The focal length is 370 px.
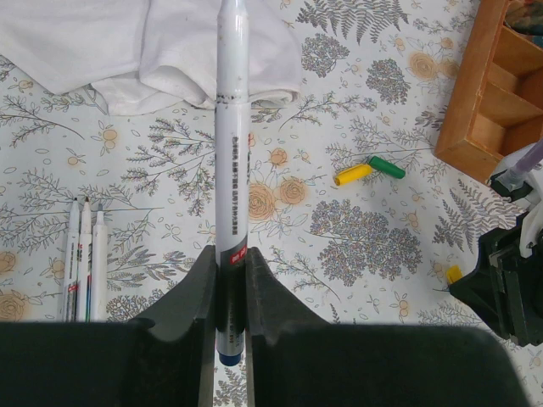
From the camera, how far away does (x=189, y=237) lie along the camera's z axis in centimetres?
34.1

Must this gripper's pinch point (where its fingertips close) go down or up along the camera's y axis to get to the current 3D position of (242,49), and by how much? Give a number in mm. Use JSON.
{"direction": "up", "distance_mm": 58}

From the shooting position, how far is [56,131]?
327mm

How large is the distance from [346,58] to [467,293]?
29.1 cm

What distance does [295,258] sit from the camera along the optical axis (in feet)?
1.207

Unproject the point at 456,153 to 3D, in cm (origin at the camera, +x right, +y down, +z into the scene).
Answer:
(20.6, -5.6, 42.7)

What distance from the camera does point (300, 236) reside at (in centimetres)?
37.5

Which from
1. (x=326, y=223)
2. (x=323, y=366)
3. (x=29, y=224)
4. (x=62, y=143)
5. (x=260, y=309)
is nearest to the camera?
(x=323, y=366)

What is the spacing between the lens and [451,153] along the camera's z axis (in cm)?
43.2

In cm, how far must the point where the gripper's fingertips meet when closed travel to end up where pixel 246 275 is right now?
4.0

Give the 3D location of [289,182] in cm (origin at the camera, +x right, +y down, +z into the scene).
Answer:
(1.8, -2.2, 38.5)

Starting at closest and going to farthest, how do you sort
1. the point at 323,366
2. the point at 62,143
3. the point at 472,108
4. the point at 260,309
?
the point at 323,366
the point at 260,309
the point at 62,143
the point at 472,108

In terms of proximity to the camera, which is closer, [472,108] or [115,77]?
[115,77]

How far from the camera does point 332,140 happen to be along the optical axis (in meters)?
0.413

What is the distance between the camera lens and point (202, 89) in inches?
13.95

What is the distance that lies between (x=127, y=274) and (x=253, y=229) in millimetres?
125

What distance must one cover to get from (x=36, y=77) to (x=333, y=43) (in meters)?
0.326

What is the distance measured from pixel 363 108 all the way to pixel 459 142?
10.8cm

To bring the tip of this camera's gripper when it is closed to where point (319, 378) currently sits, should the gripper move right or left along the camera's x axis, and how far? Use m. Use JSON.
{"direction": "right", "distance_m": 0.020}

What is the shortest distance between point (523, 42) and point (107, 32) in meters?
0.484

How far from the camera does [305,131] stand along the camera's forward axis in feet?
1.330

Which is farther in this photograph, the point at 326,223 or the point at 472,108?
the point at 472,108

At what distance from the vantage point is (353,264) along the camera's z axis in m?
0.385

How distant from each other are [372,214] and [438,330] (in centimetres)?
38.1

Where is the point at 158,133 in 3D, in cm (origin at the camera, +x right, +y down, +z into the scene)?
(-11.3, -7.0, 35.5)

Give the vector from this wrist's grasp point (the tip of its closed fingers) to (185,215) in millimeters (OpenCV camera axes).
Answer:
(-67, -9, 197)
